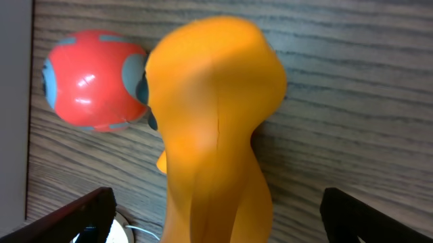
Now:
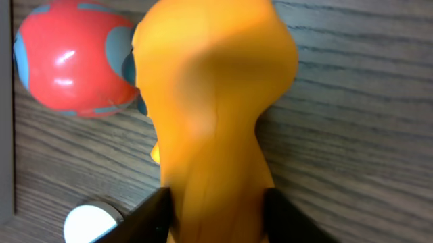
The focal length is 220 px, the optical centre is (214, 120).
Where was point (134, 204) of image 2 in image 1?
[140, 211]
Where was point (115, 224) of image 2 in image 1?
[122, 229]
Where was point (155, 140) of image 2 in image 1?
[161, 151]
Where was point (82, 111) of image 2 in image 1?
[99, 126]
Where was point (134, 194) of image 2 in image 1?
[140, 201]
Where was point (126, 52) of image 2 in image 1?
[140, 76]
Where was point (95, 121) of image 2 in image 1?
[104, 134]
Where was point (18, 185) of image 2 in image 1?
[30, 193]
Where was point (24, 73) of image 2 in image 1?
[51, 94]
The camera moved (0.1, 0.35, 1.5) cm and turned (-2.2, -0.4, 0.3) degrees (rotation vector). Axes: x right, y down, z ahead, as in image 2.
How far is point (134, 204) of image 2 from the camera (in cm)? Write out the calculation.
Match in image 1: (140, 211)
Lens distortion: small
Corrected for the turn = (140, 211) rotated by (2.2, 0.4, -0.3) degrees = (143, 201)
Parallax in x = 143 - 134 = 9 px, too small to triangulate
Depth by eye ≈ 16.2 cm
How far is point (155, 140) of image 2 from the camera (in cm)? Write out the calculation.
Match in image 1: (161, 151)
Lens distortion: small
Corrected for the turn = (161, 151) rotated by (2.2, 0.4, -0.3) degrees = (163, 143)
Parallax in x = 163 - 155 = 8 px, too small to triangulate
Depth by eye ≈ 14.9 cm
